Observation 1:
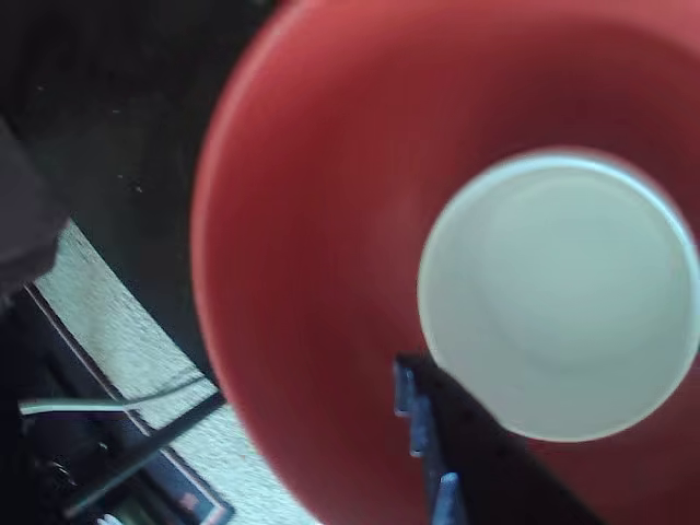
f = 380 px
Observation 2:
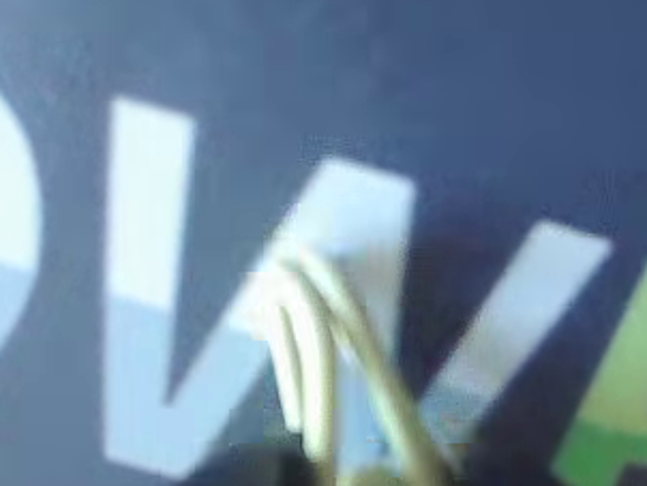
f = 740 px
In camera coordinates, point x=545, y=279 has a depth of 0.111 meters.
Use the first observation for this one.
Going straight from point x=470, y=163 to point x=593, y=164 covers 0.043 meters.
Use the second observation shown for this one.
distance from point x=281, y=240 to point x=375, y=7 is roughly 0.033 meters
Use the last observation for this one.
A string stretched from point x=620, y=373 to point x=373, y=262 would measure 0.045 meters.
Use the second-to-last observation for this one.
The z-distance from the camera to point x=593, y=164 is 0.137 meters.
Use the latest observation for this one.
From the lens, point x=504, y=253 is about 0.109 meters away.
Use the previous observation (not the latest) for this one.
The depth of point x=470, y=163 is 0.163 meters.
